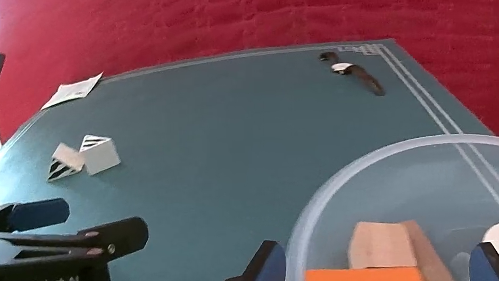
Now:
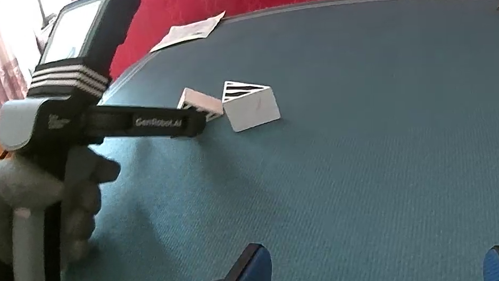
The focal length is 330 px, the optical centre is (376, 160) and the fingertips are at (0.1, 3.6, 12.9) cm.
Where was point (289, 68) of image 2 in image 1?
[138, 122]
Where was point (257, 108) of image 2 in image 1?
[103, 156]
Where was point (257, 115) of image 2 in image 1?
[104, 162]
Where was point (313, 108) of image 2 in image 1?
[144, 154]
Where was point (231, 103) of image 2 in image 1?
[85, 153]
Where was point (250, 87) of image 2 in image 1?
[99, 139]
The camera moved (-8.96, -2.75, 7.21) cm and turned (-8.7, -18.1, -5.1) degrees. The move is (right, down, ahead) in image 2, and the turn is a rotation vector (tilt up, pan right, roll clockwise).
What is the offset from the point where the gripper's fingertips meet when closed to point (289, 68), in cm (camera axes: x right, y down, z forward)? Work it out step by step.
In image 1: (138, 122)
Lens distortion: too large to triangulate
Depth: about 33.1 cm
Right of the camera: about -9.3 cm
Down from the camera: about -9.7 cm
From the fingertips = (right, down, depth) - fingertips = (-9.3, -9.7, 33.1) - (0.1, 3.6, 12.9) = (-9.4, -13.3, 20.2) cm
If I closed now, would that point be between the fingertips? no
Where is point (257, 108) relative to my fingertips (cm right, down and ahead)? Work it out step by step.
In image 1: (103, 156)
Lens distortion: too large to triangulate
Depth: about 24.6 cm
Right of the camera: about -9.4 cm
Down from the camera: about -4.1 cm
From the fingertips = (right, down, depth) - fingertips = (-9.4, -4.1, 24.6) - (0.1, 3.6, 12.9) = (-9.5, -7.7, 11.7) cm
If I closed now, would that point be between the fingertips? no
